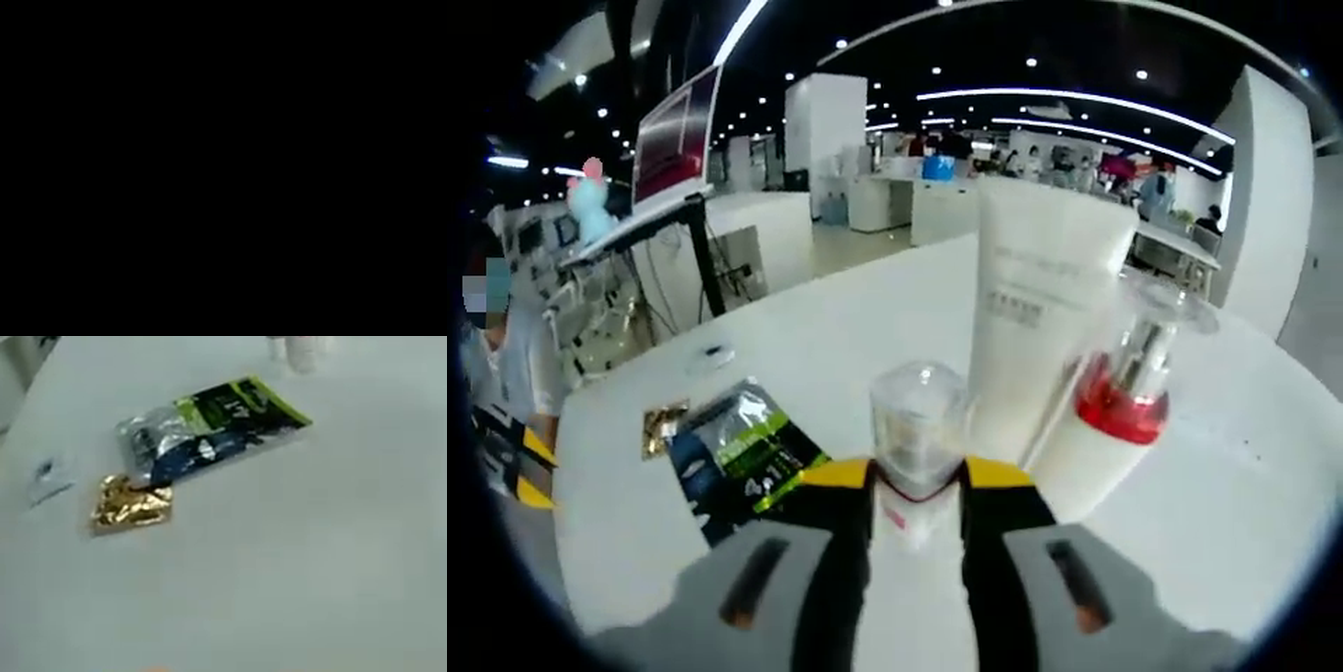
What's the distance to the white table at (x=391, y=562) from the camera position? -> Approx. 6.7 in.
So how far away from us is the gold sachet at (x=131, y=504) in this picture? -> Approx. 9.0 in.
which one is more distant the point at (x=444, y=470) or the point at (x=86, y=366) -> The point at (x=86, y=366).
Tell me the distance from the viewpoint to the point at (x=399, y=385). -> Approx. 12.2 in.
